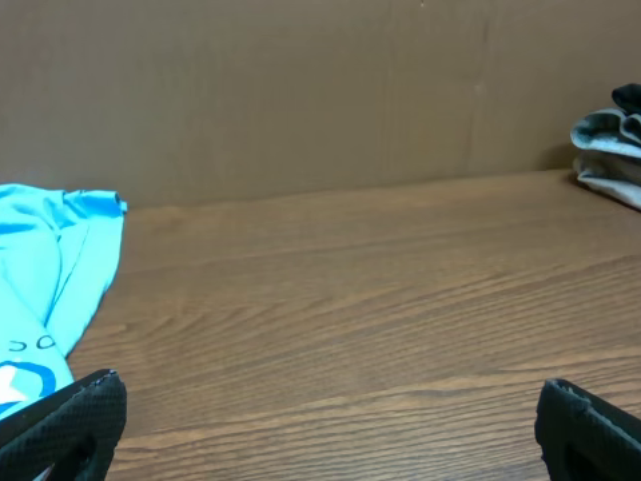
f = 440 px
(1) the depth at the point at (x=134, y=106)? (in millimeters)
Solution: 532 mm from the camera.
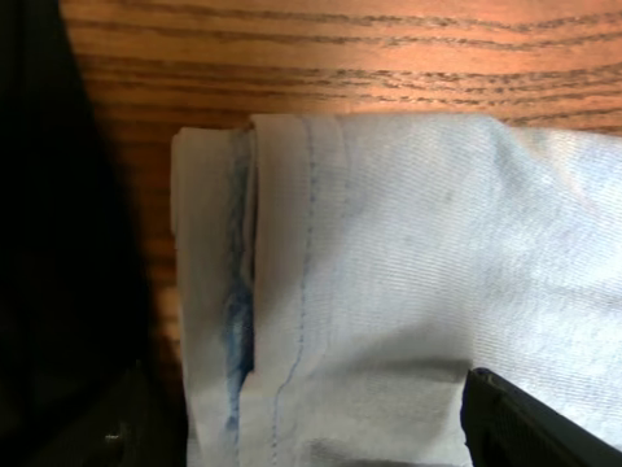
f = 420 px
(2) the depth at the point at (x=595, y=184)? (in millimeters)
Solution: 98 mm from the camera.
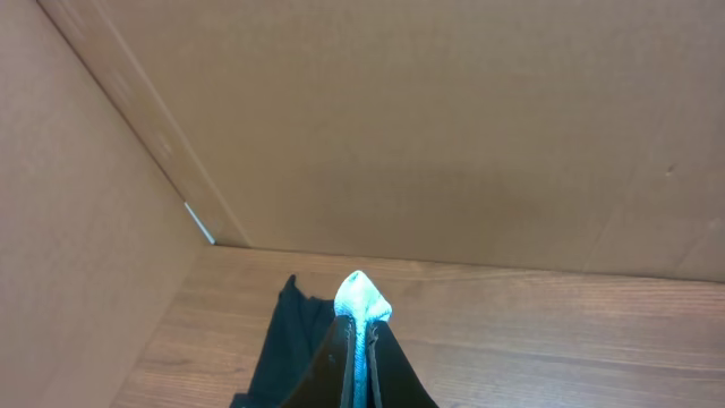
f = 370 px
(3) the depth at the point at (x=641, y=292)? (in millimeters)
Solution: 633 mm from the camera.
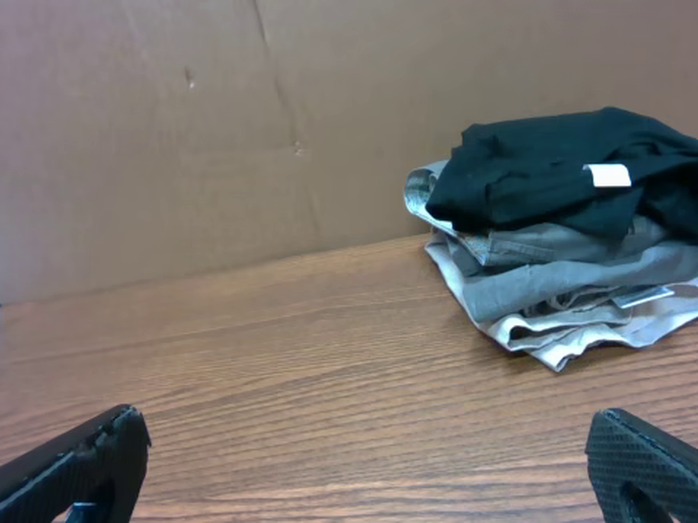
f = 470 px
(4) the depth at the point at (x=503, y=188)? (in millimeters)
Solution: 362 mm from the camera.
